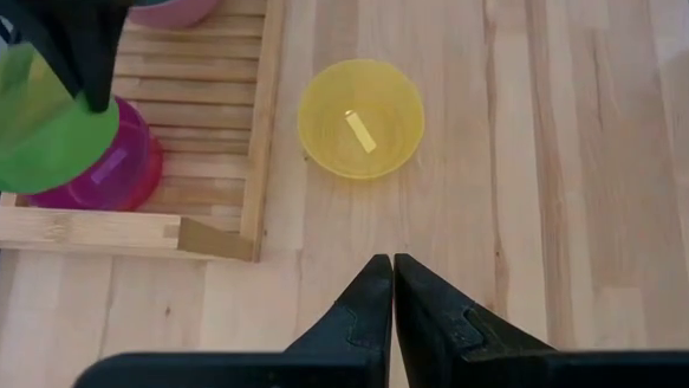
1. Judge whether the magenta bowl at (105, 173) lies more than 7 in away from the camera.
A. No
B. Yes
B
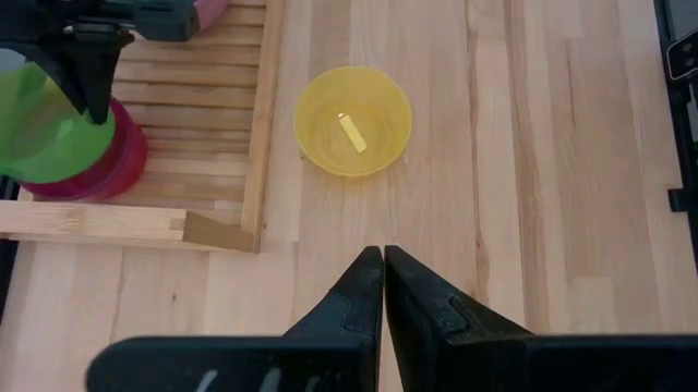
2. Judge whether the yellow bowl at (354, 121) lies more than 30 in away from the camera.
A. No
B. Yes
A
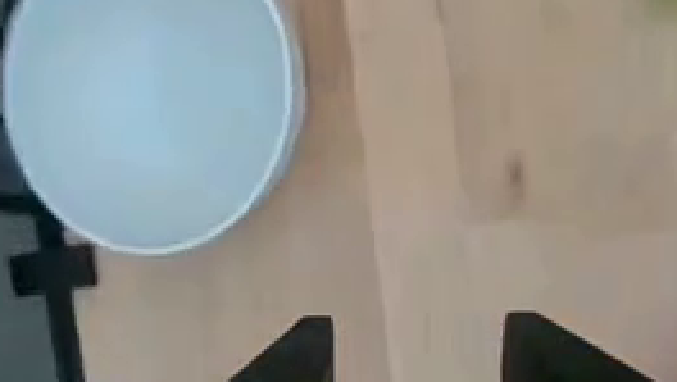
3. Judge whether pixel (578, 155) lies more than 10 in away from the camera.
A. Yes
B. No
A
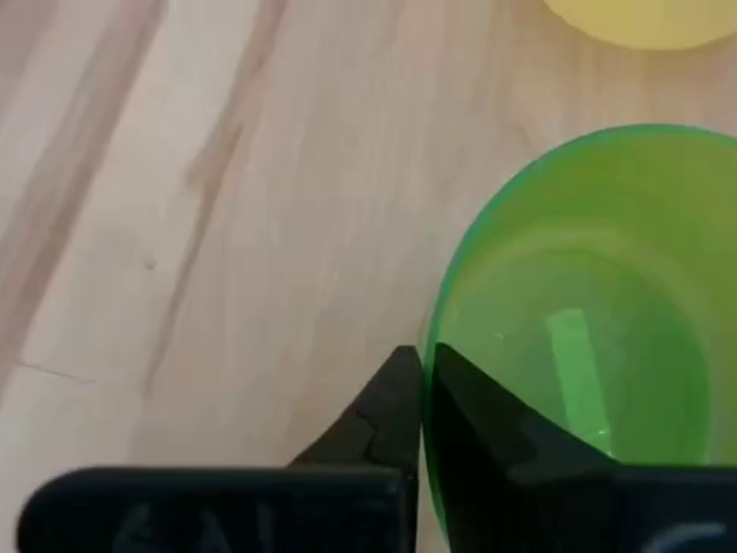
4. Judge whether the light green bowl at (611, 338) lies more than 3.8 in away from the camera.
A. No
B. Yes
B
